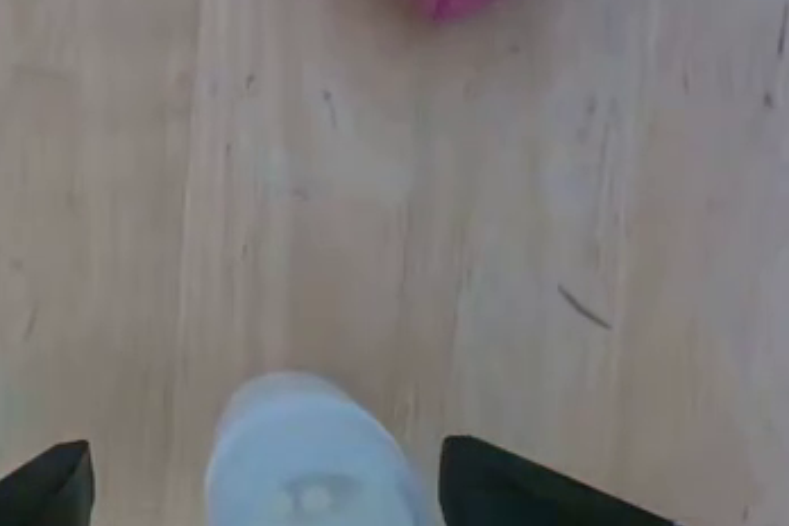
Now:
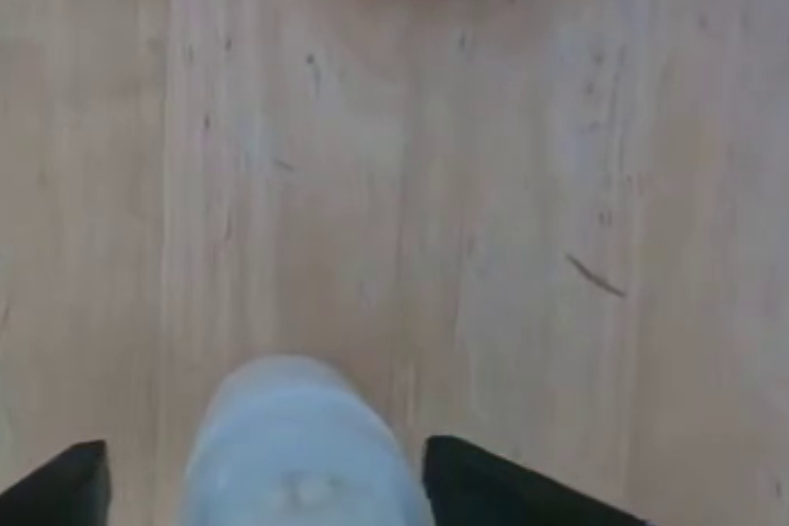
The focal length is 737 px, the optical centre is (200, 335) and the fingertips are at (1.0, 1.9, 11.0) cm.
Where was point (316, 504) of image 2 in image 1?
[332, 504]
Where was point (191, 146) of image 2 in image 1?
[213, 172]
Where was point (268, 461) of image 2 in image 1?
[283, 465]
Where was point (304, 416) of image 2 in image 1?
[317, 424]
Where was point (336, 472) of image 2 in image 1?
[347, 477]
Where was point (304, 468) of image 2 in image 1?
[317, 472]
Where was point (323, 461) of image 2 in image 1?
[334, 466]
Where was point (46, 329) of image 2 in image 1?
[69, 336]
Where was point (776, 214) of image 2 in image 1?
[748, 259]
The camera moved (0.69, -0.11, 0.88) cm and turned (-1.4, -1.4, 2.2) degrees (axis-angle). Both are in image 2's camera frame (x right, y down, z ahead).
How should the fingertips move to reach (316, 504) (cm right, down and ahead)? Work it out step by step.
Match in image 1: (332, 504)
Lens distortion: small
With the camera's turn undone = (332, 504) rotated by (1.4, 1.4, -2.2) degrees = (356, 480)
Disparity in x = 356 − 316 = 40 px
Pixels from centre = 356 − 200 = 156 px
Depth = (focal length × move right − pixels from centre × move ahead) ÷ disparity = (737 × 0.69 − 156 × 0.88) ÷ 40 = (508.53 − 137.28) ÷ 40 = 371.25 ÷ 40 = 9.3 cm
Right of the camera = (x − centre x) × depth ÷ focal length = (316 − 200) × 9.3 ÷ 737 = 1.5 cm
Down from the camera = (y − centre y) × depth ÷ focal length = (504 − 335) × 9.3 ÷ 737 = 2.1 cm
Offset = (right, down, depth) − fingertips = (1.5, 2.1, 9.3) − (1.0, 1.9, 11.0) = (0.5, 0.2, -1.7) cm
Between the fingers? yes
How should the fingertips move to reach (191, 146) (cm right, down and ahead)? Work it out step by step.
Match in image 1: (213, 172)
Lens distortion: small
With the camera's turn undone = (213, 172) rotated by (1.4, 1.4, -2.2) degrees = (224, 152)
Disparity in x = 224 − 191 = 33 px
Pixels from centre = 224 − 200 = 24 px
Depth = (focal length × move right − pixels from centre × move ahead) ÷ disparity = (737 × 0.69 − 24 × 0.88) ÷ 33 = (508.53 − 21.12) ÷ 33 = 487.41 ÷ 33 = 14.8 cm
Right of the camera = (x − centre x) × depth ÷ focal length = (191 − 200) × 14.8 ÷ 737 = -0.2 cm
Down from the camera = (y − centre y) × depth ÷ focal length = (146 − 335) × 14.8 ÷ 737 = -3.8 cm
Offset = (right, down, depth) − fingertips = (-0.2, -3.8, 14.8) − (1.0, 1.9, 11.0) = (-1.2, -5.7, 3.8) cm
Between the fingers? no
